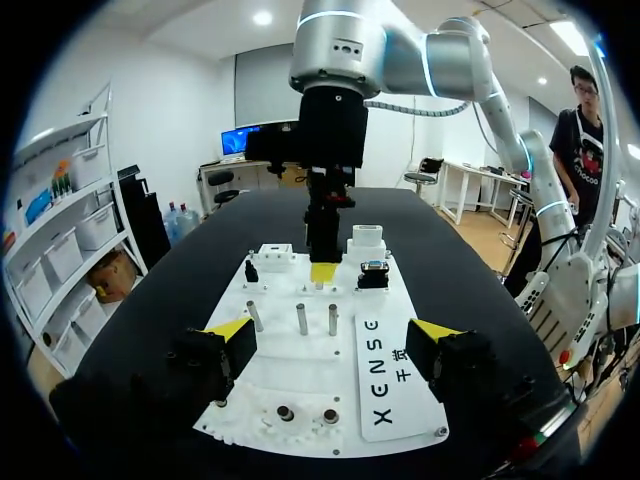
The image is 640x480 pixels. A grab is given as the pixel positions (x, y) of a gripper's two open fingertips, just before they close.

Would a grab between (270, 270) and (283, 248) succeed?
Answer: Yes

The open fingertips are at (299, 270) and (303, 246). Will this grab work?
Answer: No

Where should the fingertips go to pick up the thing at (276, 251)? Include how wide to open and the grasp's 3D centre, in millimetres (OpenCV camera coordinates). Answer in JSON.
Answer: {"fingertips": [[254, 258], [297, 259]], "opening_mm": 77, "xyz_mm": [-90, 24, 341]}

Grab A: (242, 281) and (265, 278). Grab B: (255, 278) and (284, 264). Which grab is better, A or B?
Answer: A

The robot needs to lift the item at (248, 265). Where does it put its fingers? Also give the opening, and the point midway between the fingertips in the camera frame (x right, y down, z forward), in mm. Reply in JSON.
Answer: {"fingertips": [[236, 279], [272, 280]], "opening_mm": 55, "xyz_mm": [-104, 49, 273]}

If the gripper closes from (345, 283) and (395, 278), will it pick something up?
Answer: Yes

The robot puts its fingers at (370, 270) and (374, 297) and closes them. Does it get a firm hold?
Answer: Yes

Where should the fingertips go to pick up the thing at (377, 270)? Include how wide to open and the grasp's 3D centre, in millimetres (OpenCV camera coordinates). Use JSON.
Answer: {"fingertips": [[358, 273], [392, 293]], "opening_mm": 58, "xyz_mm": [58, 50, 268]}

